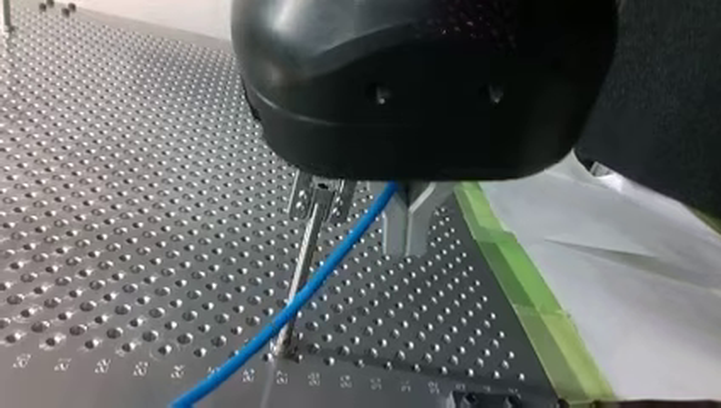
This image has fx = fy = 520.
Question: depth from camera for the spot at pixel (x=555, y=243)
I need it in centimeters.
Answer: 55.2

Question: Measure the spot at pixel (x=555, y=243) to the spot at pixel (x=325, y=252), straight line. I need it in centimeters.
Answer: 26.5

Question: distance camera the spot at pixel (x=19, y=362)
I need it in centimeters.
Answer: 27.6

